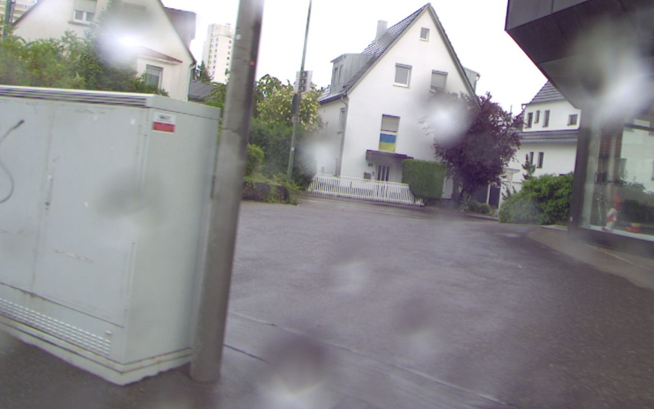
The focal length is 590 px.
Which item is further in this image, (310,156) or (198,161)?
(310,156)

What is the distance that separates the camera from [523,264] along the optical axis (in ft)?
26.5

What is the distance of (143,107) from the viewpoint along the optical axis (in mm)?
27875

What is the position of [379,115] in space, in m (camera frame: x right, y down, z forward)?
(3.00, -4.89, 33.51)

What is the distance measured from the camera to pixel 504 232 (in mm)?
10346

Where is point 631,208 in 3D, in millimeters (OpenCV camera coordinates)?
(7472, 89, 14046)

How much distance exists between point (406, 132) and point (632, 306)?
2813 centimetres

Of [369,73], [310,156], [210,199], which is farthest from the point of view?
[369,73]

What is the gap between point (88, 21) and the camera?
98.6 ft

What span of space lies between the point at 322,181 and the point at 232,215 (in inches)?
1055

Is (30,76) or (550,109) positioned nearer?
(30,76)

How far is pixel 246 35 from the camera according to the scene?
333 cm

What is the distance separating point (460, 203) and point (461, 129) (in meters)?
3.93

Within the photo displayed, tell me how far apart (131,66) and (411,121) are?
1525cm

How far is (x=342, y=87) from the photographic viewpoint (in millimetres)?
35390

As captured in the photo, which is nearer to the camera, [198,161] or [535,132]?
[198,161]

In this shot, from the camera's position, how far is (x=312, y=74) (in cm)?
1721

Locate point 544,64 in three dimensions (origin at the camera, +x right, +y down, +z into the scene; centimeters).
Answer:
(382, -236, 1002)

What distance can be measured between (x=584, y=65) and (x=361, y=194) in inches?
834

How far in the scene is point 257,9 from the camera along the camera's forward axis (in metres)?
3.35

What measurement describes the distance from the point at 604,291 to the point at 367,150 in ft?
88.4

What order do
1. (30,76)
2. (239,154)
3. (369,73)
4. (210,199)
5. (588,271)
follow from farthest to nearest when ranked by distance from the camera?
(369,73)
(588,271)
(30,76)
(210,199)
(239,154)

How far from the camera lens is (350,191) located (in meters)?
30.6
